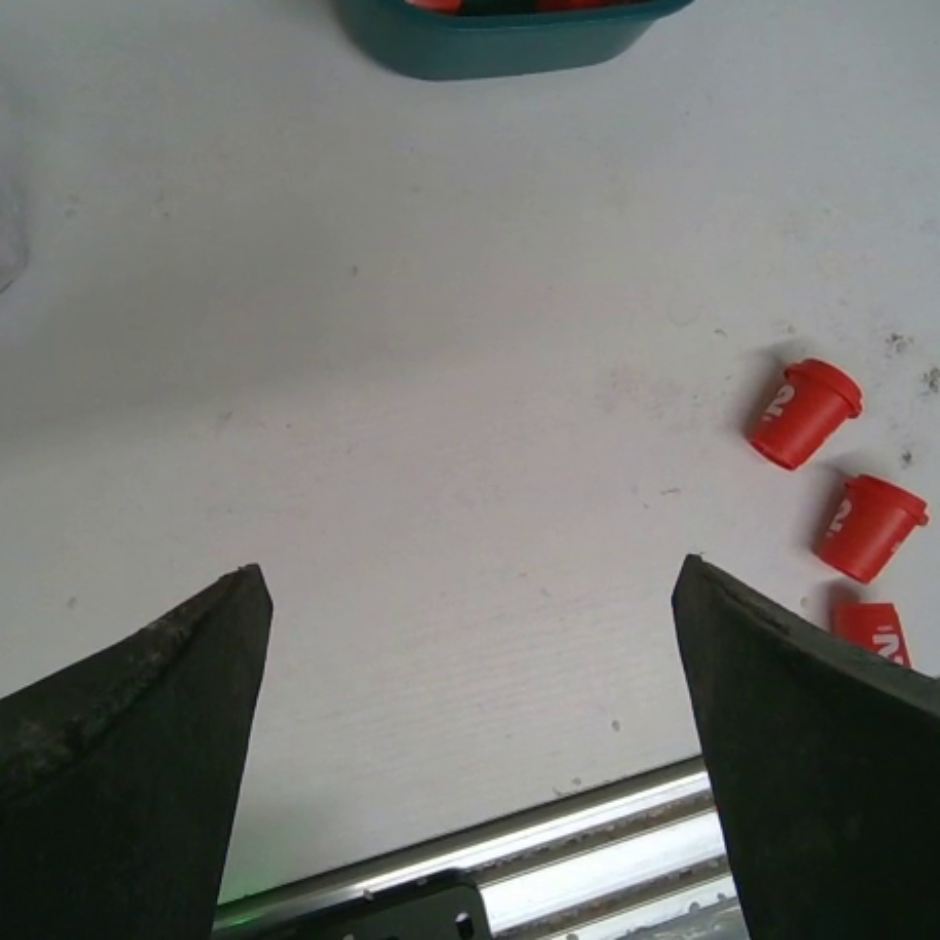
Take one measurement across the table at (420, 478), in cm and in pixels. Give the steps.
Real size ≈ 32.6 cm
Edges: (420, 83), (420, 840)
Size in pixels = 840 - 83 = 757 px
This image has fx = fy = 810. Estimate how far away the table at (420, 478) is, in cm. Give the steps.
Depth = focal length · real size / size in pixels = 810 · 32.6 / 757 = 34.9 cm
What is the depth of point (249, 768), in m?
0.328
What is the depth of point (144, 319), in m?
0.330
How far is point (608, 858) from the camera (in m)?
0.349
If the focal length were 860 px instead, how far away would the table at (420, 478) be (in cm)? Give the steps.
Depth = focal length · real size / size in pixels = 860 · 32.6 / 757 = 37.0 cm
